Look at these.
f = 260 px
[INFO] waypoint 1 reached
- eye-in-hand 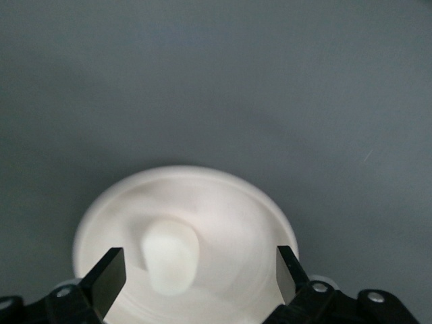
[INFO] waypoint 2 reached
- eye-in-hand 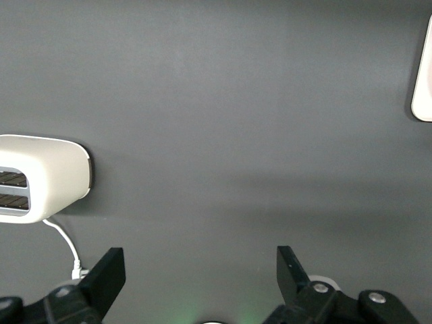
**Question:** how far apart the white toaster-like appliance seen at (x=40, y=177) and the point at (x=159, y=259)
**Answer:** 337 mm

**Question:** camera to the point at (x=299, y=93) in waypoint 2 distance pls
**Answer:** 539 mm

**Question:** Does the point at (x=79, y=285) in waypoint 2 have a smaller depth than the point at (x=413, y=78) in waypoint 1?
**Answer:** Yes

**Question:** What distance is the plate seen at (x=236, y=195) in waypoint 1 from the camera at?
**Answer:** 231 mm

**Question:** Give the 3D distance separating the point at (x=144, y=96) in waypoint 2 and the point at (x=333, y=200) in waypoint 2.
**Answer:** 477 mm

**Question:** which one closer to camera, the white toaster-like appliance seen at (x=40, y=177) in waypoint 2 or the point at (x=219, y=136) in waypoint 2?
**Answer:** The white toaster-like appliance seen at (x=40, y=177) in waypoint 2

